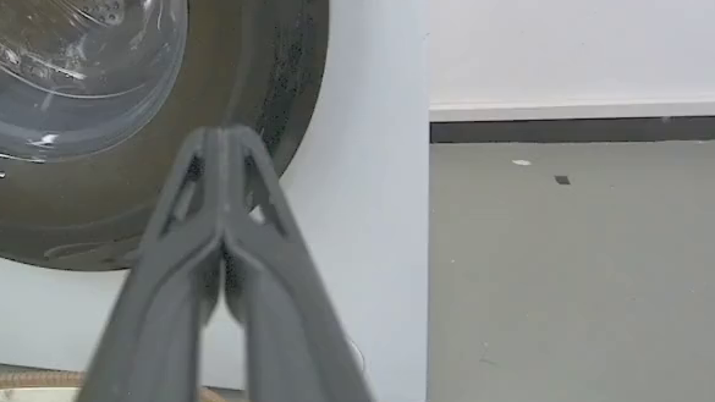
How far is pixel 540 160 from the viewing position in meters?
1.010

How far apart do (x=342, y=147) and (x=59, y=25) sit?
0.828ft

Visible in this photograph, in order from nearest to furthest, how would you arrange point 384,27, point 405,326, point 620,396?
point 384,27 < point 405,326 < point 620,396

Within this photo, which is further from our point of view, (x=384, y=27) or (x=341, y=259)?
(x=341, y=259)

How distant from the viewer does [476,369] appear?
0.713m

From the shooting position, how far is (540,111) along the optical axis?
100.1 cm

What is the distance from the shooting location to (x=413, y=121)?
43.8 centimetres

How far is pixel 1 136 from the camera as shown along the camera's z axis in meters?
0.481

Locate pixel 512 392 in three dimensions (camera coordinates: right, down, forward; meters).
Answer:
(0.152, 0.193, 0.694)

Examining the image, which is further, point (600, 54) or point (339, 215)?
point (600, 54)

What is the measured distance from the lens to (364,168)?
18.29 inches

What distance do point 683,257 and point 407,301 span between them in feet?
1.486

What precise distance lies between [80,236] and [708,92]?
0.912m

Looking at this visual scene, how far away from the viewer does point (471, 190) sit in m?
0.961

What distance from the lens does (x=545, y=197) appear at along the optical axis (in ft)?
3.090

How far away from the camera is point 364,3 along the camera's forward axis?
0.384 meters

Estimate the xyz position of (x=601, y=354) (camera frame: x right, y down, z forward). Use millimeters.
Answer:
(250, 158, 729)

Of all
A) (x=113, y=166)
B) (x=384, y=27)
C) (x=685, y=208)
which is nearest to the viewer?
(x=384, y=27)

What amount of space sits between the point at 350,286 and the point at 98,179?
0.767 ft

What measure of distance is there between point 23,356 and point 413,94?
1.759 feet

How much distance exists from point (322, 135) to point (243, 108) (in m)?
0.071

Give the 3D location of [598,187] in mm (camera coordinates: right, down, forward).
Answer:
(336, -24, 957)

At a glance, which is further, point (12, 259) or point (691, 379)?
point (691, 379)
